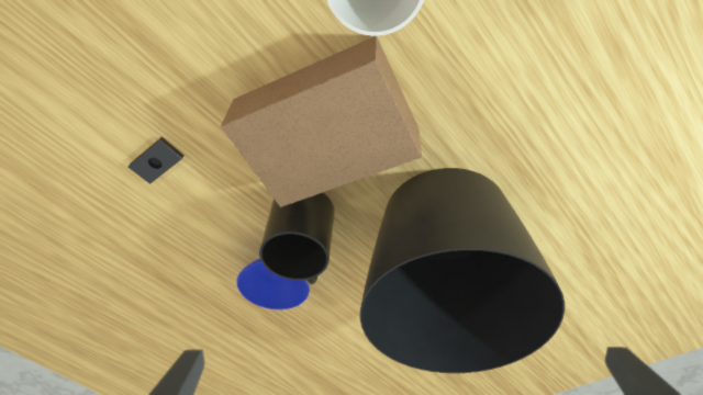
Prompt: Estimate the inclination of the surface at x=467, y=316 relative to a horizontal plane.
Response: 80°.

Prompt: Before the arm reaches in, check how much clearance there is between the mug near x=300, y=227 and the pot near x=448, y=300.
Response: 49mm.

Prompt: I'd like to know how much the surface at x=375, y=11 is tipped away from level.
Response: 82°.

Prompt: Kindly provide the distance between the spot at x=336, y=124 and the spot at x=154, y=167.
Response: 255mm.

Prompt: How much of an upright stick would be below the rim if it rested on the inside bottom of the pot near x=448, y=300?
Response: 157mm.

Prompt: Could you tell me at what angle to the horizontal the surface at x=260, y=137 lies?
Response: 0°.

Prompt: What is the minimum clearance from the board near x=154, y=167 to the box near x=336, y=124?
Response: 99mm.

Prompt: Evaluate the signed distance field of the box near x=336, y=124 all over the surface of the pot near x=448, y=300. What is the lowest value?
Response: 48mm.

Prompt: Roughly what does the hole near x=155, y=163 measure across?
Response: 17mm.

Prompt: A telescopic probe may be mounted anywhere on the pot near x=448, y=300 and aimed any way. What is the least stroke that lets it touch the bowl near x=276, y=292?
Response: 110mm.

